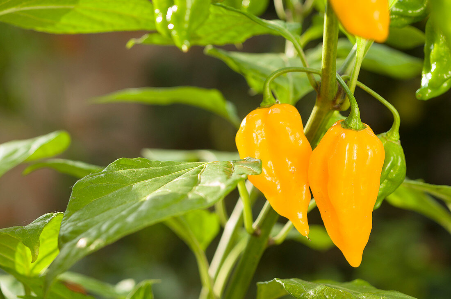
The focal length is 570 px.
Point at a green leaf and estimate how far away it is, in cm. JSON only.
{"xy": [138, 201], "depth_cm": 18.5}
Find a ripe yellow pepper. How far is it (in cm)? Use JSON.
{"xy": [347, 185], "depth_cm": 20.9}
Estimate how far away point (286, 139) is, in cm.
21.9
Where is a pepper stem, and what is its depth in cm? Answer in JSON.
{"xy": [390, 107], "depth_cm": 22.5}
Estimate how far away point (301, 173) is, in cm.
22.0
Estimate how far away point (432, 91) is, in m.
0.23
